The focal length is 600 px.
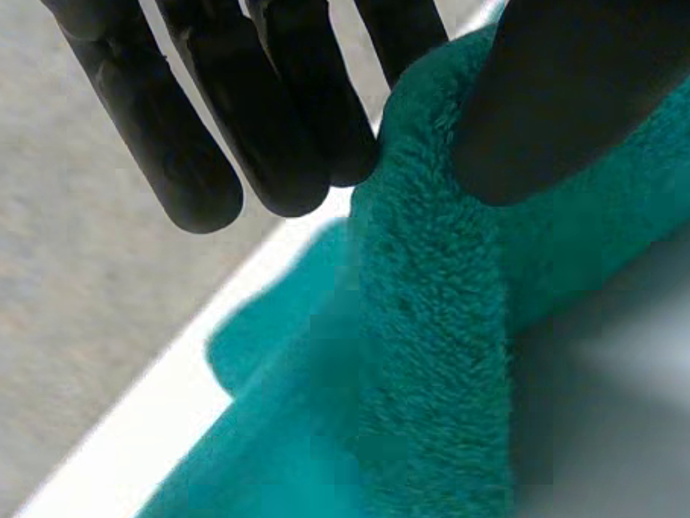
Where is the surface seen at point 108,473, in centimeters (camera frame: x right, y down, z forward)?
(-20.1, 18.2, 52.3)

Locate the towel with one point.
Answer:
(433,354)

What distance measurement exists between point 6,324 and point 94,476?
20.0cm

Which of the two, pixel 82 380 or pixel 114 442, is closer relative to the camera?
pixel 114 442

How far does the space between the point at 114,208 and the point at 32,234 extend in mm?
85

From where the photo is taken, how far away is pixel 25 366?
64.1 centimetres

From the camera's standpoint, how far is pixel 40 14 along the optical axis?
61.1cm

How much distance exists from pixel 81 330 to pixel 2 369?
0.084 metres

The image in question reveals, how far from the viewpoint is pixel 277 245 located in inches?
26.28

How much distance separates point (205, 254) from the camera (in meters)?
0.697

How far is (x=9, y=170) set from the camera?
2.023ft

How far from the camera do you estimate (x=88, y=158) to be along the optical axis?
0.642 m

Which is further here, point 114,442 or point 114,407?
point 114,407

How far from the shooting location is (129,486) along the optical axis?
18.27 inches

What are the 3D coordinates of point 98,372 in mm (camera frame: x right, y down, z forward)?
(-270, 124, 667)

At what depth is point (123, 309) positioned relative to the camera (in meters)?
0.671
